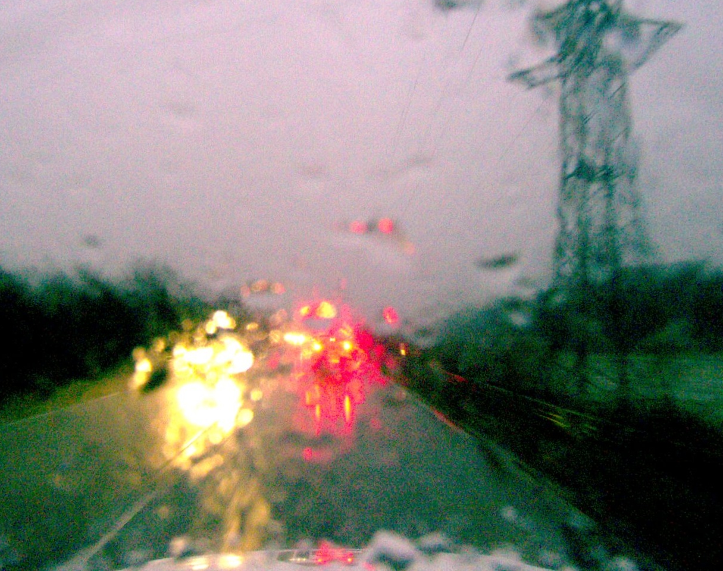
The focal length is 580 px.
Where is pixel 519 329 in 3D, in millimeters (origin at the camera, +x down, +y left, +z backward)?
(825, -2851, -10837)

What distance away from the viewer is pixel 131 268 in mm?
38210

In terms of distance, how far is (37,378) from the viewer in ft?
63.4

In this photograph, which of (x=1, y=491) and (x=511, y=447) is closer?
(x=1, y=491)

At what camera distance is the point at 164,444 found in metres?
7.82

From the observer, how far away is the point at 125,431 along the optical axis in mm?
8932

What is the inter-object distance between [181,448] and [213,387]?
15028 millimetres

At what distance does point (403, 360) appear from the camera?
22426mm

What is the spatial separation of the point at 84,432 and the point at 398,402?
14.4 metres

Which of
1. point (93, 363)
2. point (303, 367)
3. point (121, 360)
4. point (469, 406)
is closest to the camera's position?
point (469, 406)

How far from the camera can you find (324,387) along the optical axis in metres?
21.4

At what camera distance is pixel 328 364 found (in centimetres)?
2144

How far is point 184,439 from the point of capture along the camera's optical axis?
325 inches

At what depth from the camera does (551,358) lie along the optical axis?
968 centimetres

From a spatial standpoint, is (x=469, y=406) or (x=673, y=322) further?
(x=469, y=406)

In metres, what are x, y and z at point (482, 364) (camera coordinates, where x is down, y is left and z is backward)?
(1.69, -2.51, -12.44)

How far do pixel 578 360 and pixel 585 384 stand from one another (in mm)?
397

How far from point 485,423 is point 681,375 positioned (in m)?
3.38

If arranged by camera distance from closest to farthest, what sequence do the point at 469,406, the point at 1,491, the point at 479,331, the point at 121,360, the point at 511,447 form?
1. the point at 1,491
2. the point at 511,447
3. the point at 469,406
4. the point at 479,331
5. the point at 121,360

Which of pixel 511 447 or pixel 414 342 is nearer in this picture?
pixel 511 447

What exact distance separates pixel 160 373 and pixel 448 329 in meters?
11.7

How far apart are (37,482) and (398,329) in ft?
72.4

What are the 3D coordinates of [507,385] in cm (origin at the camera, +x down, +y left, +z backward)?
(181, -260, -1065)
